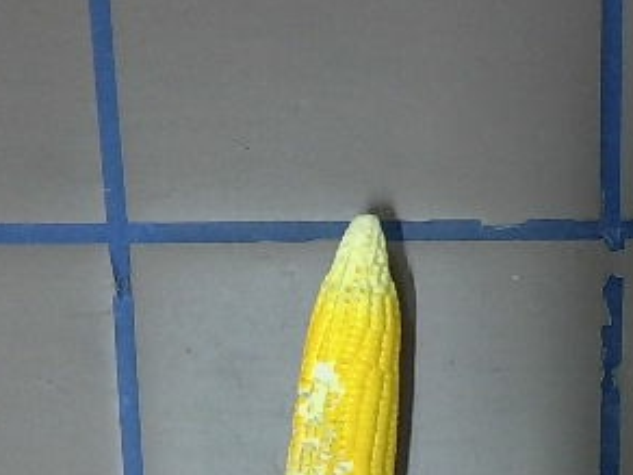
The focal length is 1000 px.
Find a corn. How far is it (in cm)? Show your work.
Pixel: (339, 473)
Endpoints: (295, 405), (397, 415)
Span in the image = sqrt((397 - 295)**2 + (415 - 405)**2) = 102 px
True span ~ 4.8 cm
Distance = focal length * true span / span in the image = 1000 * 4.8 / 102 = 47.1 cm
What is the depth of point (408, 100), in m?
0.469
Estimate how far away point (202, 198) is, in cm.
48.0
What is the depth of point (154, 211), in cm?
48.1
